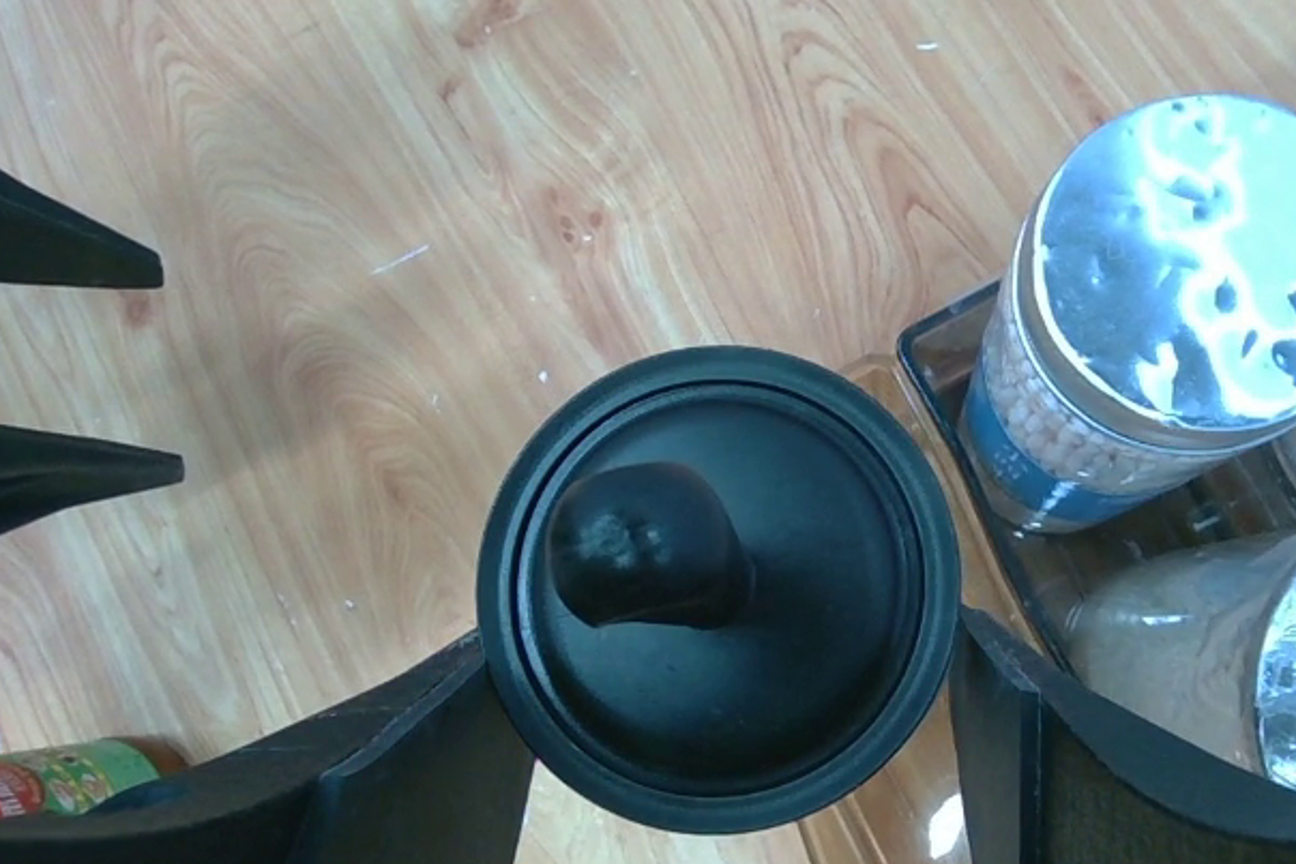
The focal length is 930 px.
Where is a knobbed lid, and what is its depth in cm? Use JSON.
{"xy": [719, 577], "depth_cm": 9.1}
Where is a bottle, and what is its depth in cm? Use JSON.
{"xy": [54, 781], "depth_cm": 26.4}
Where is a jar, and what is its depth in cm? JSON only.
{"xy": [1191, 305], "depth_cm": 14.3}
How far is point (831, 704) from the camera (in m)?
0.112
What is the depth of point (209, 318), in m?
0.336
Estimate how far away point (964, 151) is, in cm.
31.1
